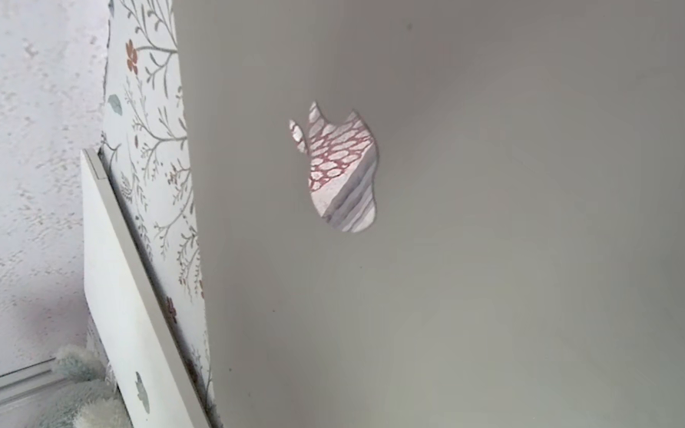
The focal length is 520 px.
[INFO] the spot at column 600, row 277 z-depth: 3.2 inches
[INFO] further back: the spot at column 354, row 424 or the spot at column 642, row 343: The spot at column 354, row 424
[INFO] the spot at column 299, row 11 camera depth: 5.2 inches
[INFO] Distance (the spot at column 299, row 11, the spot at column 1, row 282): 22.5 inches
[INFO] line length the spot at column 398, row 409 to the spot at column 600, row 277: 2.8 inches
